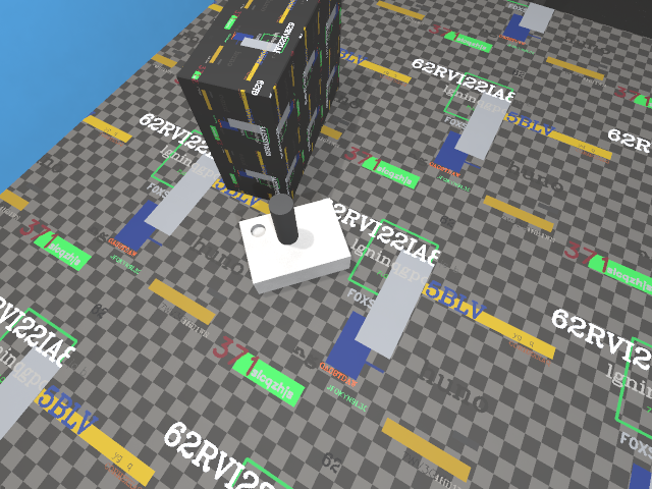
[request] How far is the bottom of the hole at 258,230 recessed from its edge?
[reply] 6 millimetres
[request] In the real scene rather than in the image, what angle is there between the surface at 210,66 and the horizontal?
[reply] 0°
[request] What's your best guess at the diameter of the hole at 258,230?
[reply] 13 millimetres
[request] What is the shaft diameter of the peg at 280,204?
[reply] 18 millimetres
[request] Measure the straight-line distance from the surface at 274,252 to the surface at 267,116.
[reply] 107 millimetres
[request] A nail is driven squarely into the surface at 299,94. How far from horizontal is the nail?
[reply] 0°
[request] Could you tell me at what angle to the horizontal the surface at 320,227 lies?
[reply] 0°
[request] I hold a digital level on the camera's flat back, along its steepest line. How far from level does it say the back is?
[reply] 25°
